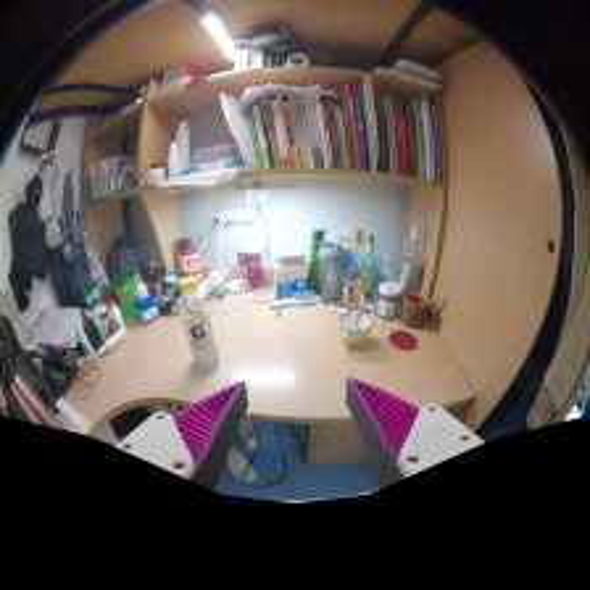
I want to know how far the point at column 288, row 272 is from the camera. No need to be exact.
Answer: ~86 cm.
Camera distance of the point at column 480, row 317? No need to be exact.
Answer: ~45 cm.
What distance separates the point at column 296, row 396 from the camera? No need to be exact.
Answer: ~48 cm.
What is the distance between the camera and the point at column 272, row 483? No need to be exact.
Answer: ~85 cm.
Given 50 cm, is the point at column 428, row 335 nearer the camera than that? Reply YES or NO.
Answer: NO.
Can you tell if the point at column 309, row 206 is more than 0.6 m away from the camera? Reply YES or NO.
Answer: YES.
